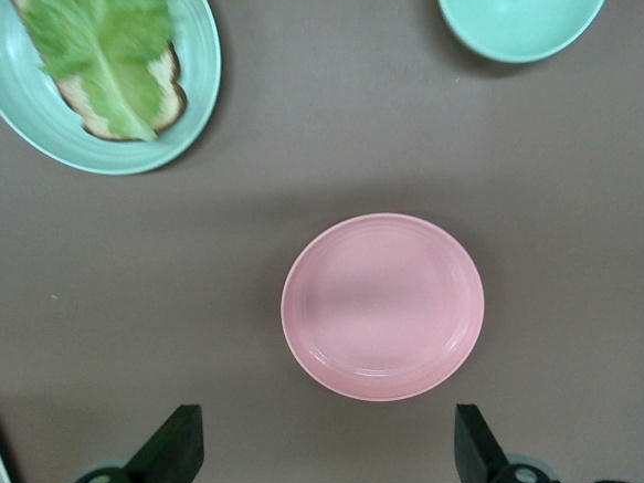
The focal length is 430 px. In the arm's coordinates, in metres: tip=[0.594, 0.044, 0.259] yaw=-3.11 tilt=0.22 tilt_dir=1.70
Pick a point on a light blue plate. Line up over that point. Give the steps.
Light blue plate: at (509, 21)
Going straight down, the gripper lands at: (339, 236)
Gap right in the picture: about 0.149 m
Gap up in the picture: about 0.185 m
Picture right, in the arm's axes = (cos(yaw), sin(yaw)) = (cos(-3.11), sin(-3.11)) = (-1.000, -0.032)
Picture up, in the arm's axes = (-sin(yaw), cos(yaw)) = (0.032, -1.000)
Move = gap right * picture right + gap up * picture up = 0.149 * (-1.000, -0.032) + 0.185 * (0.032, -1.000) = (-0.143, -0.190) m
Goal = tip + move = (0.594, 0.044) + (-0.143, -0.190) = (0.451, -0.146) m
Distance to move = sqrt((-0.143)^2 + (-0.190)^2) = 0.238 m
Lined up already (within 0.02 m)? 0.238 >= 0.02, so no
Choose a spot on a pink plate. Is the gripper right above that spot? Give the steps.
Pink plate: at (383, 292)
Going straight down, the gripper lands at: (339, 236)
Gap right in the picture: about 0.043 m
Gap up in the picture: about -0.060 m
Picture right, in the arm's axes = (cos(yaw), sin(yaw)) = (cos(-3.11), sin(-3.11)) = (-1.000, -0.032)
Picture up, in the arm's axes = (-sin(yaw), cos(yaw)) = (0.032, -1.000)
Move = gap right * picture right + gap up * picture up = 0.043 * (-1.000, -0.032) + (-0.060) * (0.032, -1.000) = (-0.045, 0.059) m
Goal = tip + move = (0.594, 0.044) + (-0.045, 0.059) = (0.549, 0.103) m
Distance to move = sqrt((-0.045)^2 + 0.059^2) = 0.074 m
Lined up (within 0.02 m)? 0.074 >= 0.02, so no
